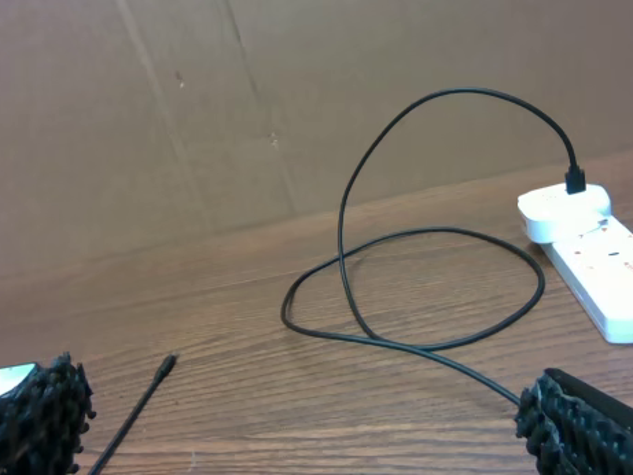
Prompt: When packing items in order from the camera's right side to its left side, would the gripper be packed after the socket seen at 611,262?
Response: yes

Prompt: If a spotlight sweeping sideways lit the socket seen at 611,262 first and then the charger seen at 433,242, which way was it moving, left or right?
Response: left

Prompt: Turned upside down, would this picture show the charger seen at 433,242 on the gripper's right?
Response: no

